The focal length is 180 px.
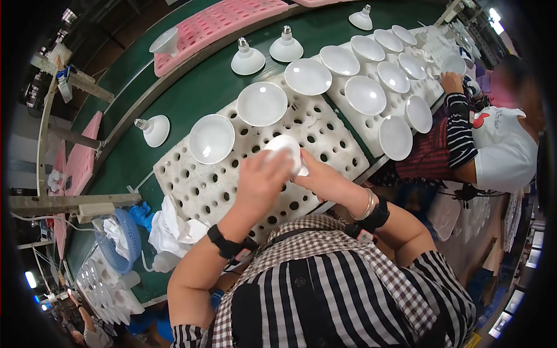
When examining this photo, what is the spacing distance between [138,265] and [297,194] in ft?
2.239

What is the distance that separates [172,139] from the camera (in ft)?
1.711

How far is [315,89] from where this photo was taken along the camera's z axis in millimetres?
386

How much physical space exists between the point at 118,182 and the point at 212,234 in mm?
565

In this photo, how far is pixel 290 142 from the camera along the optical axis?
1.221 ft

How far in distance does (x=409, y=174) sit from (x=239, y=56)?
825 mm

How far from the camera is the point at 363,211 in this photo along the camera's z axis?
27.8cm

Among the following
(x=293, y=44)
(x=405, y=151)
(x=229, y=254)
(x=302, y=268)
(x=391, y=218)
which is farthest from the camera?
(x=293, y=44)

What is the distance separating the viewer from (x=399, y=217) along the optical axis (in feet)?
0.873

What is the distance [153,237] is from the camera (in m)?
0.479

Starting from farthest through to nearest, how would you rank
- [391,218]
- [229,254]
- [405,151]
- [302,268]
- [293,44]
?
[293,44] > [405,151] > [229,254] > [391,218] > [302,268]

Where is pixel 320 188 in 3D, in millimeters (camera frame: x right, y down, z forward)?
(73, 26, 306)

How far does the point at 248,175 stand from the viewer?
32.0 centimetres

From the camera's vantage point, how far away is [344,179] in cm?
29.9

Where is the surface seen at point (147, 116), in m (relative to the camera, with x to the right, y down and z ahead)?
(-0.496, -0.215, 0.512)

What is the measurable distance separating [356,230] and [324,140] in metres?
0.262

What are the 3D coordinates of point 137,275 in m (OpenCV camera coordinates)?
(-0.580, 0.420, 0.462)

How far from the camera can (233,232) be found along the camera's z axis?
29.9 cm

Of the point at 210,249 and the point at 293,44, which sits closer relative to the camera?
the point at 210,249

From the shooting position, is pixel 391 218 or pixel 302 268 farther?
pixel 391 218

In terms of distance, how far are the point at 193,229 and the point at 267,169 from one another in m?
0.299

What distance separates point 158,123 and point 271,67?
422 mm

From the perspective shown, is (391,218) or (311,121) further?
(311,121)
